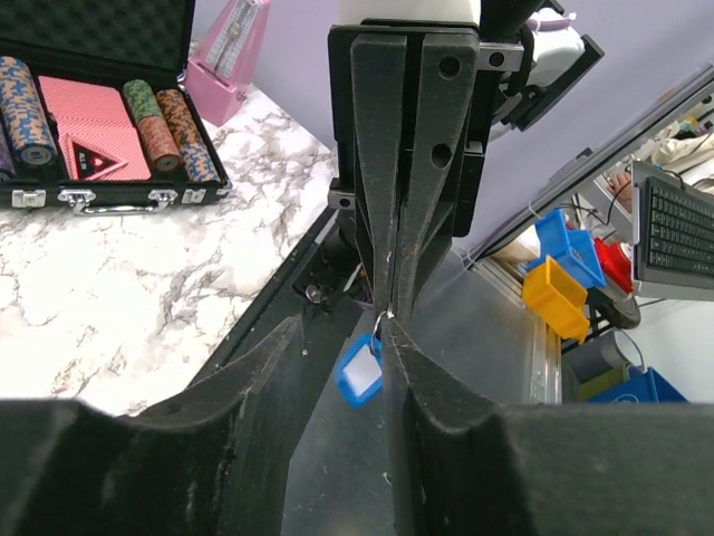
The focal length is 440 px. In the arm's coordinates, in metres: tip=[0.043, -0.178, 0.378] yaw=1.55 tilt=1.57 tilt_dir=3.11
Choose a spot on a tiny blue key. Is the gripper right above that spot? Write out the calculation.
Tiny blue key: at (358, 373)
Spot straight below the gripper: (120, 514)
Gap right in the picture ~ 0.027 m
Gap up in the picture ~ 0.003 m
Picture right, in the arm's axes = (cos(yaw), sin(yaw)) = (cos(1.55), sin(1.55)) = (0.021, 1.000)
Picture up, in the arm's axes = (-sin(yaw), cos(yaw)) = (-1.000, 0.021)
Move = gap right * picture right + gap up * picture up = 0.027 * (0.021, 1.000) + 0.003 * (-1.000, 0.021) = (-0.002, 0.027) m
Goal = tip + move = (0.043, -0.178) + (-0.002, 0.027) = (0.041, -0.151) m
Distance to move = sqrt((-0.002)**2 + 0.027**2) = 0.027 m
Lined up (within 0.02 m)? 0.027 >= 0.02, so no
